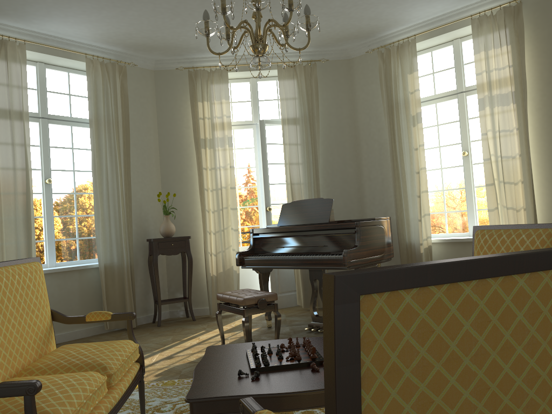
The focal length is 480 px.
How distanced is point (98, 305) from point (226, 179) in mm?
2302

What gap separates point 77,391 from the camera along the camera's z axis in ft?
6.45

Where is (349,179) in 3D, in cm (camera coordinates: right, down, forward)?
(105, -40, 682)

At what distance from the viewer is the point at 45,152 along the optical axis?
587 centimetres

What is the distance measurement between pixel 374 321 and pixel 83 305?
560cm

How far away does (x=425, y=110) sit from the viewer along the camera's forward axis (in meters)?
6.46

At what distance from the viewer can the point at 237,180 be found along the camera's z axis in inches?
279

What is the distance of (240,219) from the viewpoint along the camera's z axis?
7.06 m

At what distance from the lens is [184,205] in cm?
672

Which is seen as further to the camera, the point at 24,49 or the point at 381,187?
the point at 381,187

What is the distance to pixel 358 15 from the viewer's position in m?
5.69

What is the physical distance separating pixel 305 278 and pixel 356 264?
2.12 metres

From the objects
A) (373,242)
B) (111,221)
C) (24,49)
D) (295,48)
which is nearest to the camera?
(295,48)

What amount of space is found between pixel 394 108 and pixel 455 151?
0.97 metres

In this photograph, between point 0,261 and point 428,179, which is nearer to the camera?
point 0,261

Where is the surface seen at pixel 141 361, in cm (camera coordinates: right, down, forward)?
(-83, 95, 295)

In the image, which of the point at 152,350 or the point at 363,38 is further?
the point at 363,38

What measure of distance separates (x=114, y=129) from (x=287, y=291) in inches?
126

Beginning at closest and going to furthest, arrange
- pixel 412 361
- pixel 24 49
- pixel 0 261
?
1. pixel 412 361
2. pixel 0 261
3. pixel 24 49

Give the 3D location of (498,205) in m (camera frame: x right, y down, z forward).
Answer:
(2.55, -0.02, 5.48)

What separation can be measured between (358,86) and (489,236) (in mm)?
4409

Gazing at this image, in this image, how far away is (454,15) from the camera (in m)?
5.79

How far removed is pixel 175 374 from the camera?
399cm
